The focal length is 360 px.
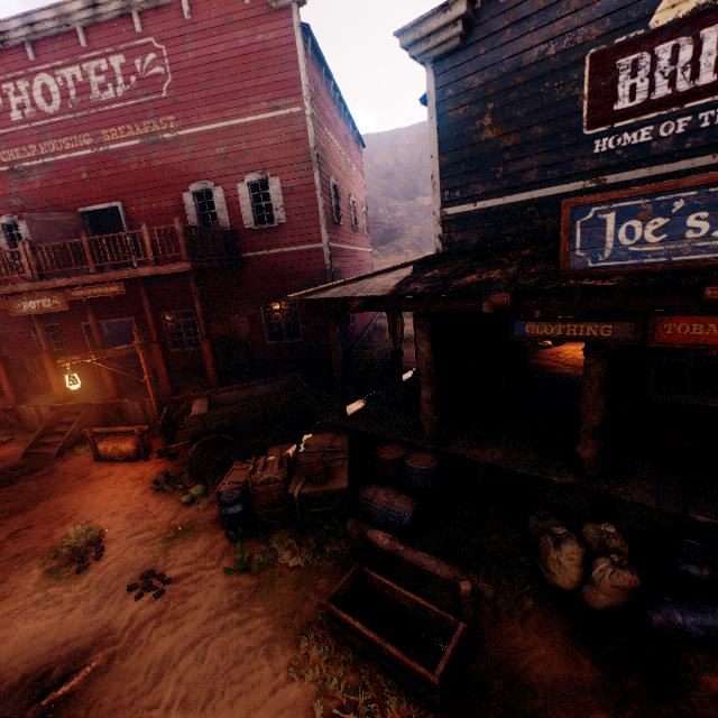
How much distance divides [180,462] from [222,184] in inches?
350

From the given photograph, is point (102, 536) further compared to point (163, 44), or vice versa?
point (163, 44)

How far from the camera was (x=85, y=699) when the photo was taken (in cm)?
397

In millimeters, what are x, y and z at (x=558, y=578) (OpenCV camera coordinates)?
(2485, 2737, 4480)

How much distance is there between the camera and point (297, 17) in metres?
10.3

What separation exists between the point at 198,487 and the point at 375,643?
16.5 feet

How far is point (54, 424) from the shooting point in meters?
11.2

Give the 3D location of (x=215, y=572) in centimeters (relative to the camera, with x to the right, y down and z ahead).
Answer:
(-218, 325, 546)

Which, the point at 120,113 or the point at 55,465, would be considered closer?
the point at 55,465

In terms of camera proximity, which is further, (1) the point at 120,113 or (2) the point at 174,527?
(1) the point at 120,113

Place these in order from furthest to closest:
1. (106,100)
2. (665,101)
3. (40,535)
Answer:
(106,100) → (40,535) → (665,101)

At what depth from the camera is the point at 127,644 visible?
14.8 ft

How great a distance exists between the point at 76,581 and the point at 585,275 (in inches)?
333

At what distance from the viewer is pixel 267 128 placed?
11.2 metres

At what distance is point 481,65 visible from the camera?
600 centimetres

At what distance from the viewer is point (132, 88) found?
11.5 metres

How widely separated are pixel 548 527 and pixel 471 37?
7.80m

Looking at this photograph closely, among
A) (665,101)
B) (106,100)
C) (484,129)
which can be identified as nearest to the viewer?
(665,101)

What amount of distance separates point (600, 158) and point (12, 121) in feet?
58.9

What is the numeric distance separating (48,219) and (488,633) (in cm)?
1681

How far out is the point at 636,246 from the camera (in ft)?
12.6

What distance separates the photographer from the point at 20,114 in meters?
12.4

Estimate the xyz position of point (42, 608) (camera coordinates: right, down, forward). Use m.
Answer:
(-4.58, 3.61, 5.19)
